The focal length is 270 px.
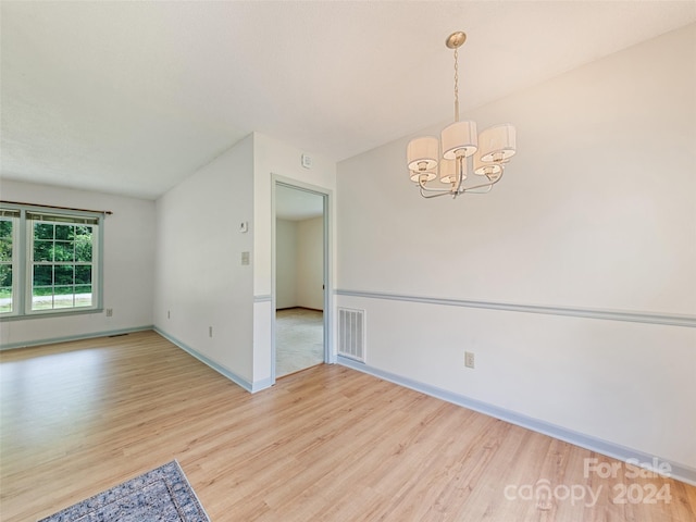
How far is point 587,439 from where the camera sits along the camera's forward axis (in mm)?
1788

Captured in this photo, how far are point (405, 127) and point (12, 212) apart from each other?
5.78 m

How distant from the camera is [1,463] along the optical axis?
1.68 meters

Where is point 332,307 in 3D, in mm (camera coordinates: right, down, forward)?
(-198, 581, 3373)

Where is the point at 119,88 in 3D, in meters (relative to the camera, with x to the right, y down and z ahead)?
(-1.69, -1.27, 1.98)

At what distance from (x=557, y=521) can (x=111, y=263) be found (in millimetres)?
6454

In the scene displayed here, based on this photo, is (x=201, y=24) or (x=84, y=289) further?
(x=84, y=289)

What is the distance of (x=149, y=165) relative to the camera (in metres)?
3.50

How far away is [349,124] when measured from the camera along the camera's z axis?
8.25ft

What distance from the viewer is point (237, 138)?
2.78 m

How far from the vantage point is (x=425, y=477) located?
61.3 inches

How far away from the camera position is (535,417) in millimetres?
1981

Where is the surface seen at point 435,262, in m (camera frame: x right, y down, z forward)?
(0.82, 0.02, 2.52)

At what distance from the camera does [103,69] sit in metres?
1.78

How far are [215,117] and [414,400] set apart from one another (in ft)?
10.2

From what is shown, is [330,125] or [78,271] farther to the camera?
[78,271]

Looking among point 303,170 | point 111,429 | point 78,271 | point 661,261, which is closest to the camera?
point 661,261

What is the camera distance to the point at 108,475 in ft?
5.18

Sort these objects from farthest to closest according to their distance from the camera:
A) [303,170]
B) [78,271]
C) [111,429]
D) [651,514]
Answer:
[78,271]
[303,170]
[111,429]
[651,514]

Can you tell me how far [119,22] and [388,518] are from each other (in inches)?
114

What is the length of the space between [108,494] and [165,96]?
261 centimetres

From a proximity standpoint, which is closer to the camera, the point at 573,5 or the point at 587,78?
the point at 573,5

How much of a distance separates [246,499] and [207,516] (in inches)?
7.3
